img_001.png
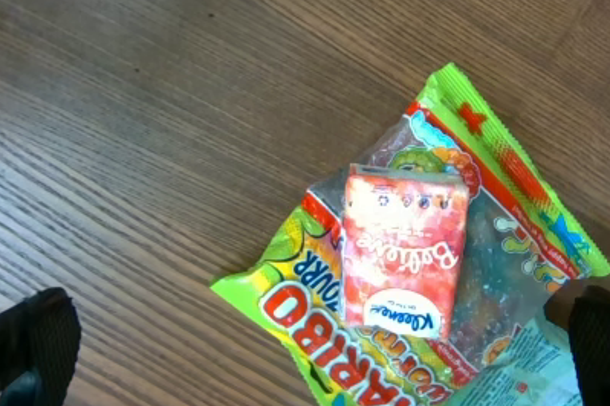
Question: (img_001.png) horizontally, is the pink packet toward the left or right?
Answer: Right

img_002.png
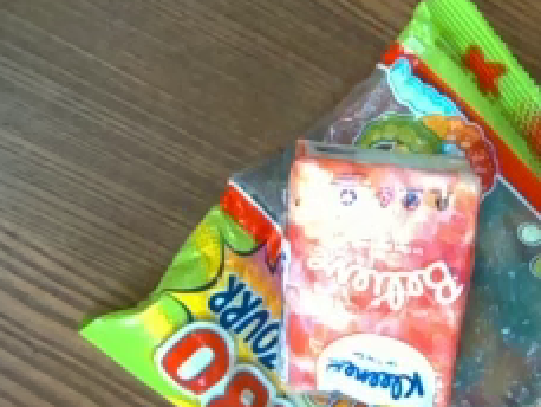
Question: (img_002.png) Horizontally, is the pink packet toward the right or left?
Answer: Right

